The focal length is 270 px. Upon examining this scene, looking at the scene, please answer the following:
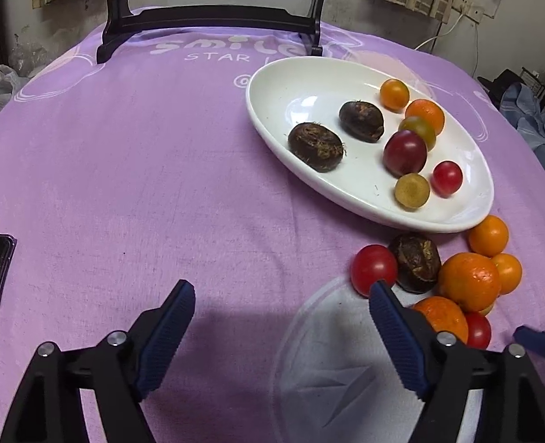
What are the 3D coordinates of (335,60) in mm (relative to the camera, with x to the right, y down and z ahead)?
(77, -200, 286)

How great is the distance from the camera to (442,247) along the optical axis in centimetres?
18.3

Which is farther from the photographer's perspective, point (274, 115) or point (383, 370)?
point (274, 115)

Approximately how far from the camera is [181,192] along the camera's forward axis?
182 mm

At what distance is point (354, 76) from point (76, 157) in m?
0.320

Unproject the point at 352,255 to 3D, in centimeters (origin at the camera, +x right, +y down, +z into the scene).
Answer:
(5.2, 2.2, 17.1)

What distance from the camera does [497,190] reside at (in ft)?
0.778

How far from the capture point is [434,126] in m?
0.236

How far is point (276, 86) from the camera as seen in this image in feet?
0.815

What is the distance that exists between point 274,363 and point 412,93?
338mm

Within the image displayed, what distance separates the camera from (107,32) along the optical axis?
0.295 m

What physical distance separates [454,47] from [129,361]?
4.650 feet

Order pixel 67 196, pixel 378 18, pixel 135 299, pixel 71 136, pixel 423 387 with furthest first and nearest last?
pixel 378 18 > pixel 71 136 > pixel 67 196 > pixel 135 299 > pixel 423 387

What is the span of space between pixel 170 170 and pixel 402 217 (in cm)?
16.4

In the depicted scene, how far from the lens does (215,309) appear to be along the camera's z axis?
14.1 centimetres

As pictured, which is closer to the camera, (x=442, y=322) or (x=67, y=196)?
(x=442, y=322)

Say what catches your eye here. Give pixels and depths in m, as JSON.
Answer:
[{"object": "white oval plate", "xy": [285, 88], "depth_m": 0.258}, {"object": "round painted screen", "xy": [215, 19], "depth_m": 0.344}, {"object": "chestnut", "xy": [414, 261], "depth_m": 0.150}]

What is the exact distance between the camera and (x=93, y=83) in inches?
10.03
